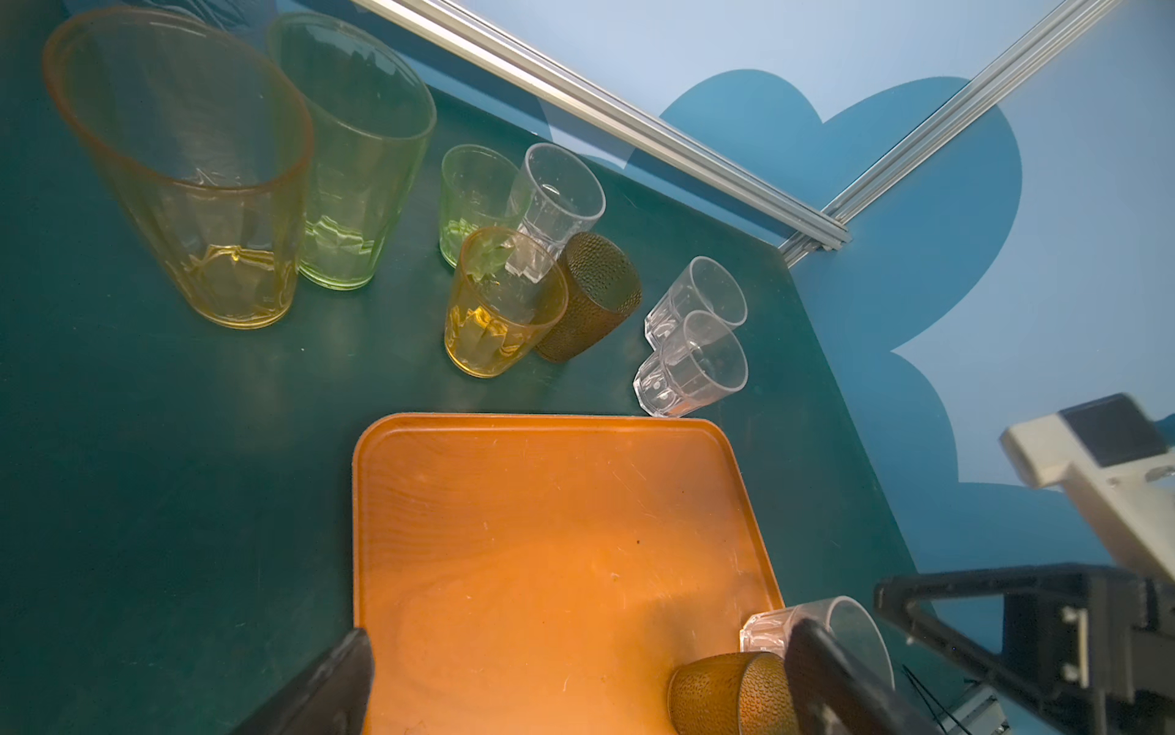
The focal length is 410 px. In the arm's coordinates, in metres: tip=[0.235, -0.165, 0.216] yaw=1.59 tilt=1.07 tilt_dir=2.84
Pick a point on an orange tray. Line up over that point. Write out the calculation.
Orange tray: at (560, 557)
Spot straight below the gripper: (403, 654)
Offset right in the picture: about 0.104 m
Offset up in the picture: about 0.061 m
Picture right, in the arm's axes = (cos(yaw), sin(yaw)) = (cos(1.59), sin(1.59)) = (-0.019, 1.000)
Picture up, in the arm's axes = (-sin(yaw), cos(yaw)) = (-1.000, -0.019)
Move = offset right * picture right + offset up * picture up = 0.104 * (-0.019, 1.000) + 0.061 * (-1.000, -0.019) = (-0.063, 0.103) m
Goal = tip + move = (0.235, -0.165) + (-0.063, 0.103) = (0.172, -0.062) m
Distance to move = sqrt((-0.063)^2 + 0.103^2) = 0.121 m
Lined up already (within 0.02 m)? 0.121 >= 0.02, so no
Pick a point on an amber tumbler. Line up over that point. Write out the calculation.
Amber tumbler: at (597, 269)
Spot straight below the gripper: (403, 654)
Offset right in the picture: about 0.081 m
Offset up in the picture: about 0.250 m
Picture right, in the arm's axes = (cos(yaw), sin(yaw)) = (cos(1.59), sin(1.59)) = (-0.019, 1.000)
Picture up, in the arm's axes = (-sin(yaw), cos(yaw)) = (-1.000, -0.019)
Move = offset right * picture right + offset up * picture up = 0.081 * (-0.019, 1.000) + 0.250 * (-1.000, -0.019) = (-0.252, 0.076) m
Goal = tip + move = (0.235, -0.165) + (-0.252, 0.076) = (-0.017, -0.089) m
Distance to move = sqrt((-0.252)^2 + 0.076^2) = 0.263 m
Lined up already (within 0.02 m)? 0.263 >= 0.02, so no
